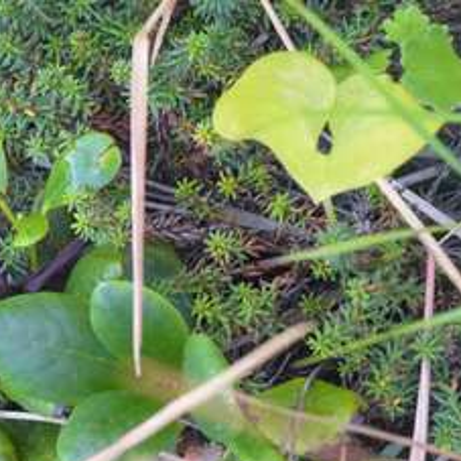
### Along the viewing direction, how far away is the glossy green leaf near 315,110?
446 mm

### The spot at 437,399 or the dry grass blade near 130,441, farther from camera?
the spot at 437,399

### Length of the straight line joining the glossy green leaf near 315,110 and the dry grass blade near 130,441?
112 mm

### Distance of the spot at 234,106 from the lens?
450 mm

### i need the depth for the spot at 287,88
447 mm

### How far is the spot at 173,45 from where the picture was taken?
485 mm

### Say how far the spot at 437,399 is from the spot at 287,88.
92 mm

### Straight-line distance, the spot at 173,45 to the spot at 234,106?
43 mm

